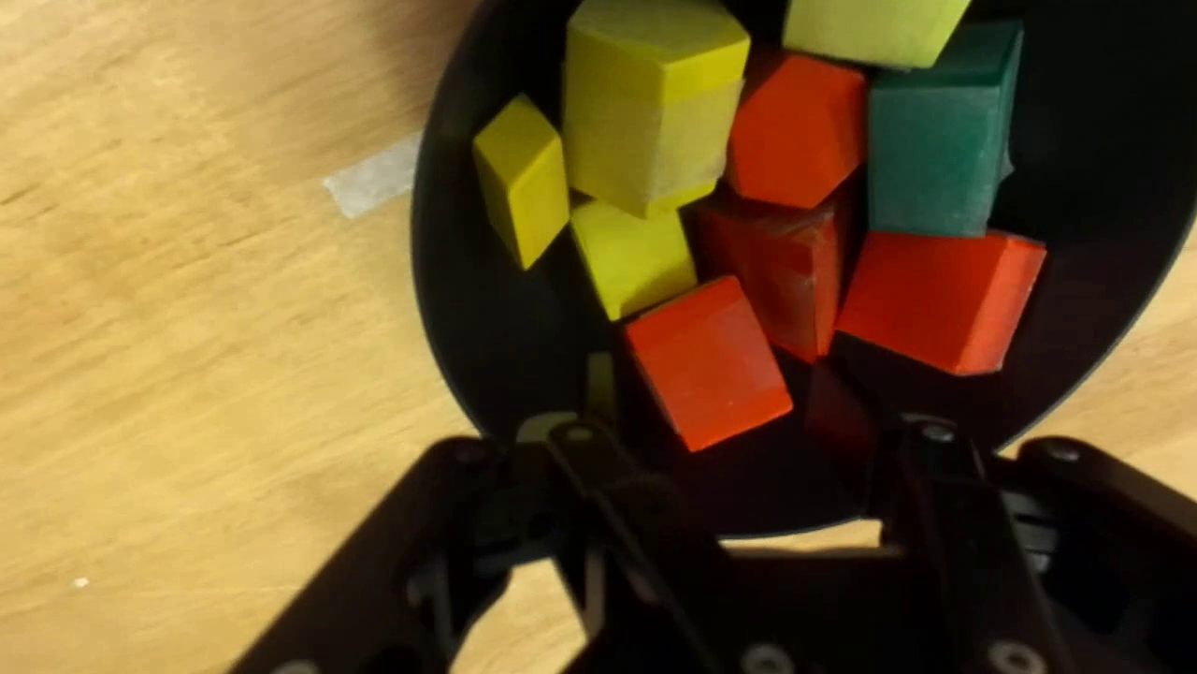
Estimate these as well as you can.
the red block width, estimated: 3cm
